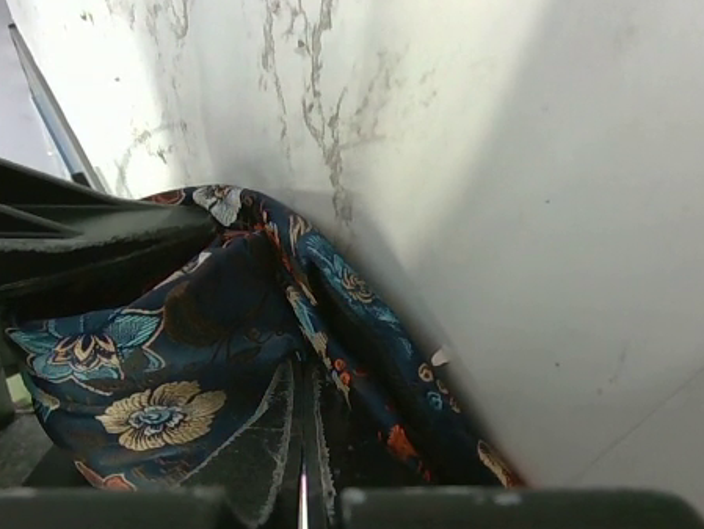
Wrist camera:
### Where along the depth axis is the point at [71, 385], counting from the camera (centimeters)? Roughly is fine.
14 cm

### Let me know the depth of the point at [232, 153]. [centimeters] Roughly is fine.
16 cm

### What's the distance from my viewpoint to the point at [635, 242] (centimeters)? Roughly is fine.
6 cm

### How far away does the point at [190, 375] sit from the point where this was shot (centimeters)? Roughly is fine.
14 cm

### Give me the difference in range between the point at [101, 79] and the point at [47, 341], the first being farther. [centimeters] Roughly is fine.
14 cm

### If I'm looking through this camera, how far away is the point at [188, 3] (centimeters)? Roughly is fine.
14 cm

